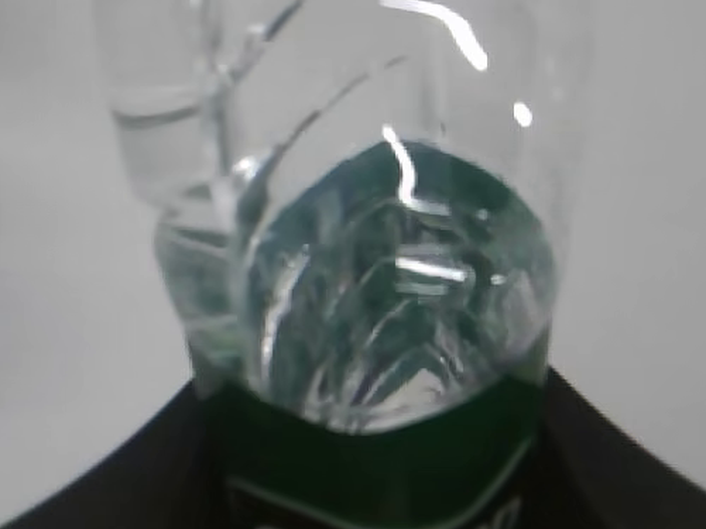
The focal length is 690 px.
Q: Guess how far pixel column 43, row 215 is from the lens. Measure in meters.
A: Pixel column 43, row 215 sits about 0.280 meters away.
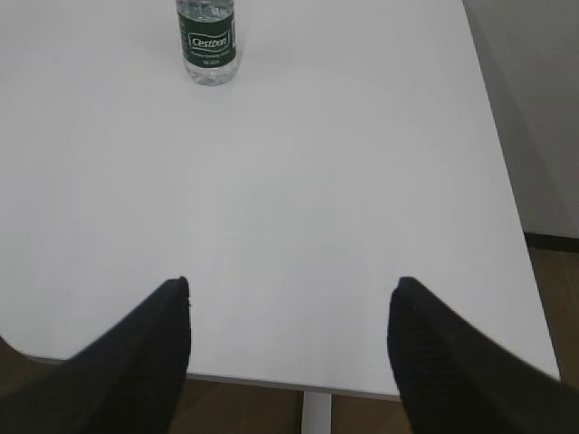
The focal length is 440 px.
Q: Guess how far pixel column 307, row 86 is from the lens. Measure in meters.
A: Pixel column 307, row 86 sits about 0.510 meters away.
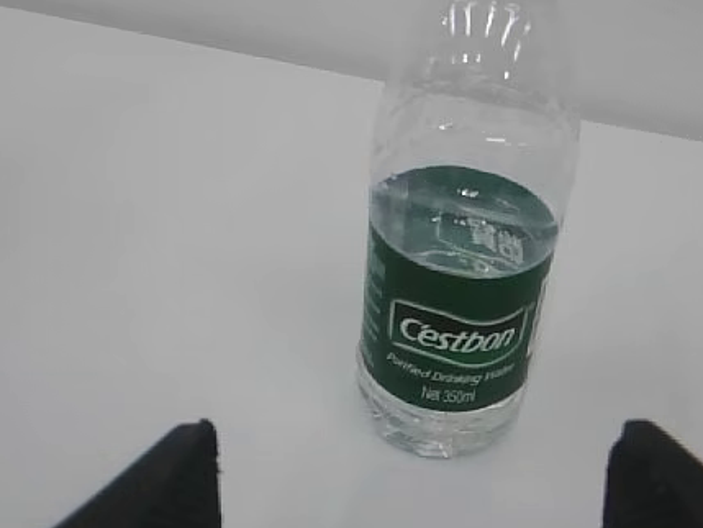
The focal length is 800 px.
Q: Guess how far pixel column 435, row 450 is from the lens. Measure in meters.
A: Pixel column 435, row 450 sits about 0.265 meters away.
